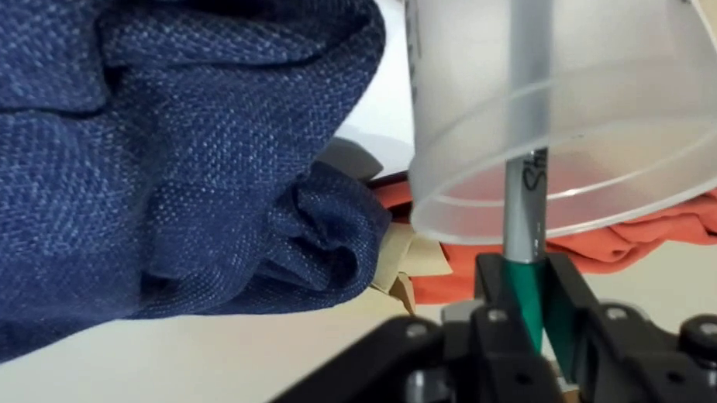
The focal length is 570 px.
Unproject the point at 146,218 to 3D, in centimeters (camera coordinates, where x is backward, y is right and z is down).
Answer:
(-29.4, -10.4, 0.9)

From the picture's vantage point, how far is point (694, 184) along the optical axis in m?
0.162

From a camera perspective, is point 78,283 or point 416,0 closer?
point 416,0

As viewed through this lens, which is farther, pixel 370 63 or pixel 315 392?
pixel 370 63

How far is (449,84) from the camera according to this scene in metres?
0.142

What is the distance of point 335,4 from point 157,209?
0.456 feet

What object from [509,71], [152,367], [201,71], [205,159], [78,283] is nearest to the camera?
[509,71]

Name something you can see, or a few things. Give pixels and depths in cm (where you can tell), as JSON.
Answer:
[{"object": "clear cup", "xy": [615, 94]}, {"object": "green pen", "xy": [525, 208], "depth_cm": 15.8}]

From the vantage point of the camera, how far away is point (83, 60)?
0.203 m

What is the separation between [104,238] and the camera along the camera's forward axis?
0.272 m

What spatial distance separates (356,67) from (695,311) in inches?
33.13

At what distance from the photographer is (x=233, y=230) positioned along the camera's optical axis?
29.9cm

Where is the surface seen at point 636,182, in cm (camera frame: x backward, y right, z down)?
(-18.1, 9.2, -0.6)

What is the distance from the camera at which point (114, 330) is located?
26.68 inches

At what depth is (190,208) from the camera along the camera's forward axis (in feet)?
0.946

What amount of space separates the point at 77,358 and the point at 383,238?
0.450 m

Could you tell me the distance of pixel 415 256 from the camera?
0.439 m

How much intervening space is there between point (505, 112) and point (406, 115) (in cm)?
23.5
